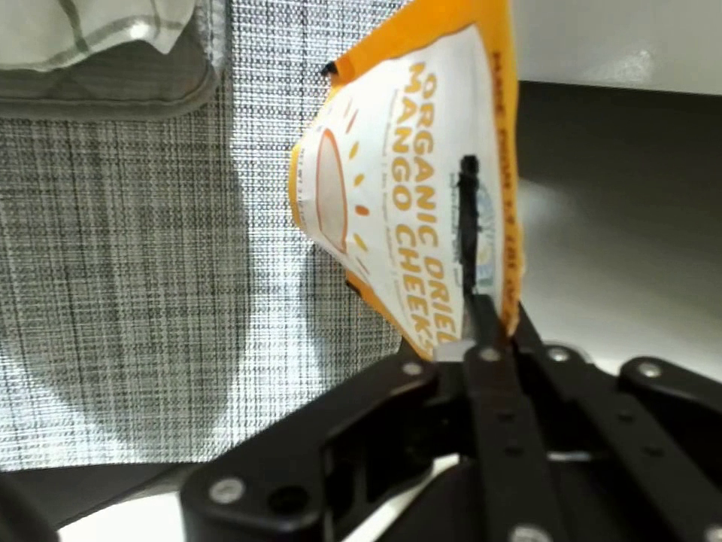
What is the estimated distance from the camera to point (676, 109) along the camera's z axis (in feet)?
1.128

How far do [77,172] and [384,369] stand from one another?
238 millimetres

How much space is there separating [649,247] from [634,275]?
0.024m

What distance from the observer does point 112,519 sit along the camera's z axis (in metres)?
0.350

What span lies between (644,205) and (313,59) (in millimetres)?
242

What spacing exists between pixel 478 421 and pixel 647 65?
0.991 ft

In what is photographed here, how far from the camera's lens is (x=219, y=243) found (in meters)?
0.323

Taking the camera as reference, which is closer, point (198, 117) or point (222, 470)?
point (222, 470)

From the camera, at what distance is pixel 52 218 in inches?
11.55

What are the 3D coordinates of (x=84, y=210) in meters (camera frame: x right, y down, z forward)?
(-0.144, -0.032, 0.297)

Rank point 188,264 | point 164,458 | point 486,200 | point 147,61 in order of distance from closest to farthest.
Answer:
point 486,200
point 147,61
point 188,264
point 164,458

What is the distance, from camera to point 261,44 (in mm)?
293

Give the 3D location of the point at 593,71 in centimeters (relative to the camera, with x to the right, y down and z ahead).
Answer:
(15.0, -12.8, 34.9)

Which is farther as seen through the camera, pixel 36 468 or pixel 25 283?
pixel 36 468

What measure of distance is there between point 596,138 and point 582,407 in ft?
1.035

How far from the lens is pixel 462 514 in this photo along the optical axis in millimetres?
82

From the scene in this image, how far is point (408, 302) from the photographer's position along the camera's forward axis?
182 mm

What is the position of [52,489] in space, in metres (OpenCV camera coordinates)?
(-0.185, 0.132, 0.342)

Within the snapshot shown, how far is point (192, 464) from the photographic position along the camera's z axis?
36.5 centimetres

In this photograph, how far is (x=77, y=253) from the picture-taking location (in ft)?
0.993

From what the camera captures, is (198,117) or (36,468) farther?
(36,468)

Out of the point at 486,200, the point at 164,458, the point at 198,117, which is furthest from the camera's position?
the point at 164,458

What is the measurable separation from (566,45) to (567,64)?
0.040 ft
